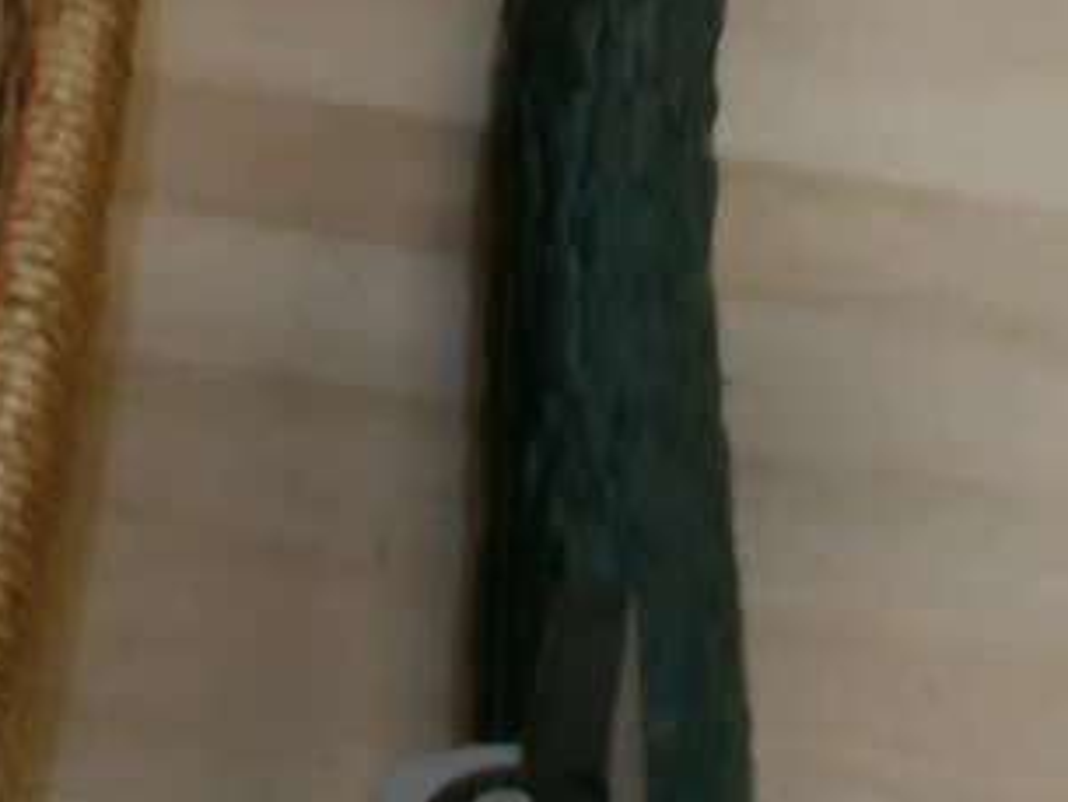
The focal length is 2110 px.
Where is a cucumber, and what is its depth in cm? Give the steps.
Pixel: (600, 411)
Edge pixels: (490, 185), (717, 179)
Span in the image = √((717 − 490)² + (185 − 179)²) = 227 px
Physical span ≈ 3.3 cm
Depth = focal length × physical span / span in the image = 2110 × 3.3 / 227 = 30.7 cm
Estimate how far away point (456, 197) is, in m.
0.339
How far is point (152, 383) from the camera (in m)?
0.328
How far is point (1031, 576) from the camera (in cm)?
31.0
